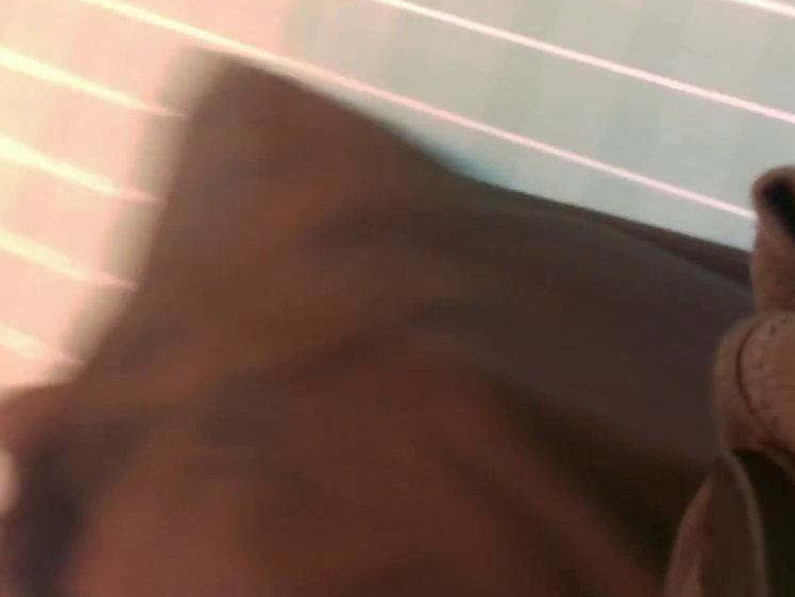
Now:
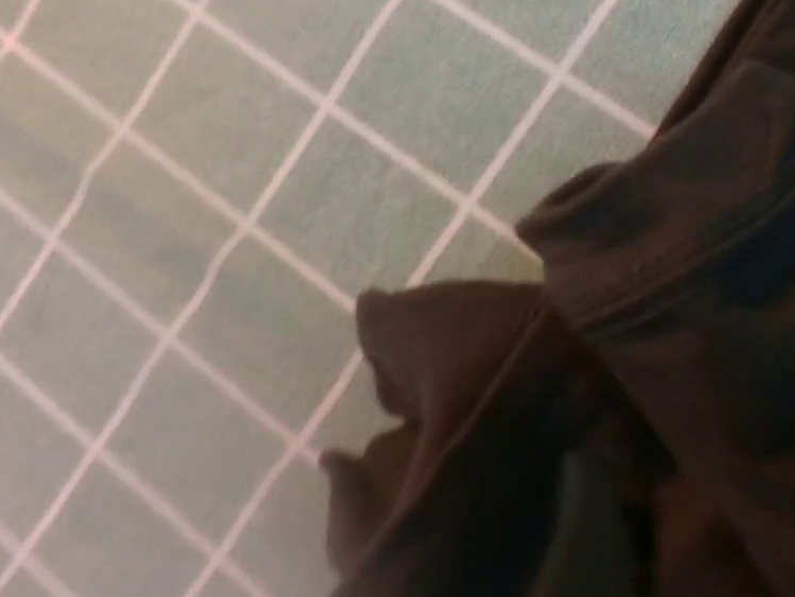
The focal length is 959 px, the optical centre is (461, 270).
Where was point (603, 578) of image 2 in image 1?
on the gripper
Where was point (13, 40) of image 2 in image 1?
out of view
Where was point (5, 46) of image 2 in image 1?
out of view
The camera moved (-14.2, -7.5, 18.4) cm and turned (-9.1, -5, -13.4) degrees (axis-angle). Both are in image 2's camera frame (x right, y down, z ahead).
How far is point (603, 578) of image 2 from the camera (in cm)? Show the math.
Same point in image 1: it moves with the camera, so can't triangulate
Estimated depth ~ 8.5 cm
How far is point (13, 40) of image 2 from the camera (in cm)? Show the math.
Same point in image 1: out of view, so can't triangulate
Estimated depth ~ 27.5 cm
